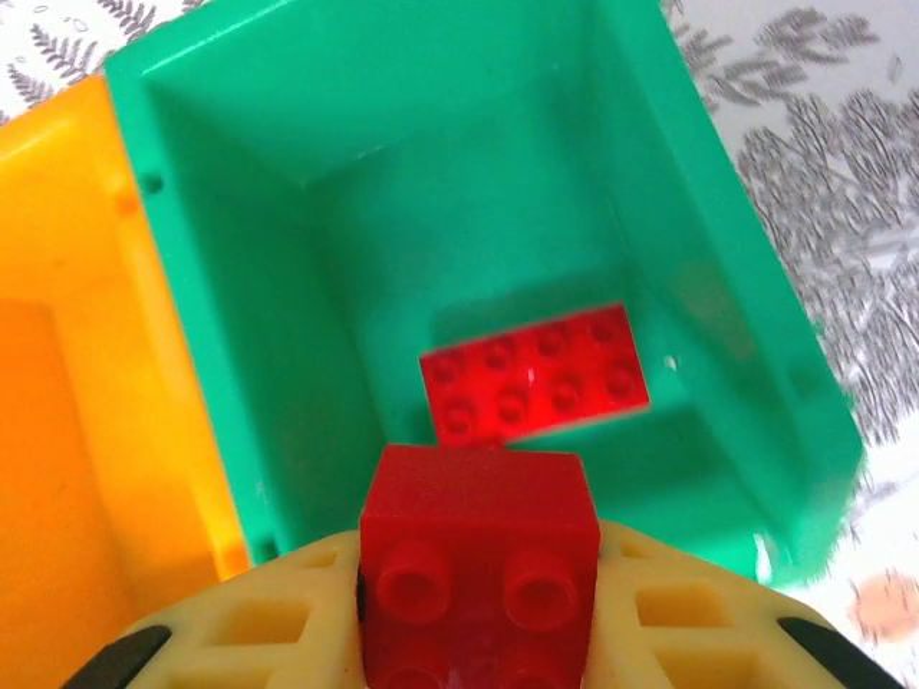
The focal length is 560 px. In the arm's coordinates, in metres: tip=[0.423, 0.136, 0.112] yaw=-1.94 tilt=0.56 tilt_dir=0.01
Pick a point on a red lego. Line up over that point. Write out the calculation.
Red lego: at (480, 538)
Where the gripper would land: (470, 557)
Gap right in the picture ≈ 0.006 m
Gap up in the picture ≈ 0.009 m
Picture right, in the arm's axes = (cos(yaw), sin(yaw)) = (cos(-1.94), sin(-1.94)) = (-0.361, -0.933)
Picture up, in the arm's axes = (-sin(yaw), cos(yaw)) = (0.933, -0.361)
Move = gap right × picture right + gap up × picture up = 0.006 × (-0.361, -0.933) + 0.009 × (0.933, -0.361) = (0.006, -0.009) m
New position = tip + move = (0.423, 0.136) + (0.006, -0.009) = (0.429, 0.127) m
Distance to move = √(0.006² + (-0.009)²) = 0.011 m
Already lined up (within 0.02 m)? 0.011 < 0.02, so yes
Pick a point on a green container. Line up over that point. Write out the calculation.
Green container: at (384, 183)
Where the gripper would land: (470, 557)
Gap right in the picture ≈ -0.050 m
Gap up in the picture ≈ 0.101 m
Picture right, in the arm's axes = (cos(yaw), sin(yaw)) = (cos(-1.94), sin(-1.94)) = (-0.361, -0.933)
Picture up, in the arm's axes = (-sin(yaw), cos(yaw)) = (0.933, -0.361)
Move = gap right × picture right + gap up × picture up = -0.050 × (-0.361, -0.933) + 0.101 × (0.933, -0.361) = (0.112, 0.010) m
New position = tip + move = (0.423, 0.136) + (0.112, 0.010) = (0.535, 0.146) m
Distance to move = √(0.112² + 0.010²) = 0.112 m
Already lined up (within 0.02 m)? 0.112 ≥ 0.02, so no
